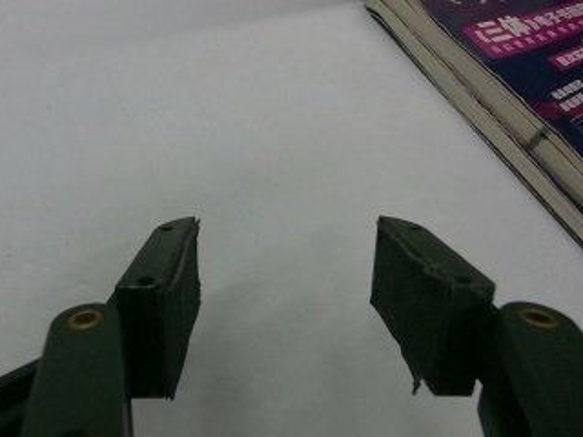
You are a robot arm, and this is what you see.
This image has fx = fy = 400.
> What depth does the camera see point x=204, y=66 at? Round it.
It's roughly 7 inches from the lens.
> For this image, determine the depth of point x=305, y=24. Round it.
Roughly 9 inches.
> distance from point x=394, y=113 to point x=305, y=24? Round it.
Roughly 3 inches.
